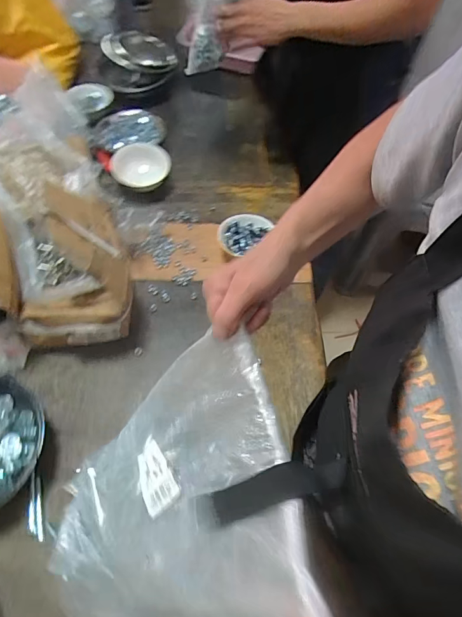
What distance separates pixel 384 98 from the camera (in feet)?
3.68

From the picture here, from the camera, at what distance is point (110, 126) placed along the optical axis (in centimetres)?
97.2

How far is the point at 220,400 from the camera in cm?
36.5

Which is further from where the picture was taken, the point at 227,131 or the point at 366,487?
the point at 227,131

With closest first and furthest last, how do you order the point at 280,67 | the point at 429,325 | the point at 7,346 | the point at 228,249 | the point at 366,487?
1. the point at 429,325
2. the point at 366,487
3. the point at 7,346
4. the point at 228,249
5. the point at 280,67

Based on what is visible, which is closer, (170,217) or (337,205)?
(337,205)

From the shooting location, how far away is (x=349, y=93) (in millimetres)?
1065

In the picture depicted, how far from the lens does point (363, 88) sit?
42.05 inches

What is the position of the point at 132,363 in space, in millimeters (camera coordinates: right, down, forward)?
(-188, 108, 737)

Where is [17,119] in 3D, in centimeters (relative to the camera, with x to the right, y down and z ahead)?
(-34.6, -30.0, 66.9)

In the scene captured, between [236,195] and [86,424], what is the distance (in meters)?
0.63

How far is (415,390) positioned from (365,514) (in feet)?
0.55

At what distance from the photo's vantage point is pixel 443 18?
1.12 meters

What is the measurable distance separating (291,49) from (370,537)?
99.4 cm

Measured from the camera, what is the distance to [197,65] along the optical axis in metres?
0.85

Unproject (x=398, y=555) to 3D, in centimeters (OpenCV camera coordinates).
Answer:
(14.6, 21.4, 31.4)

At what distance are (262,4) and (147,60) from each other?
463 mm

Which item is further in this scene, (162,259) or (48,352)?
(162,259)

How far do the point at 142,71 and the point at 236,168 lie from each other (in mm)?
335

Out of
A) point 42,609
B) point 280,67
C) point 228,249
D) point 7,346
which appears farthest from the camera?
point 280,67

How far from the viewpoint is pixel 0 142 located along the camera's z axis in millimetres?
697

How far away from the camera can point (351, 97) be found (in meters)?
1.08

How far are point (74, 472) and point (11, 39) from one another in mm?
1002
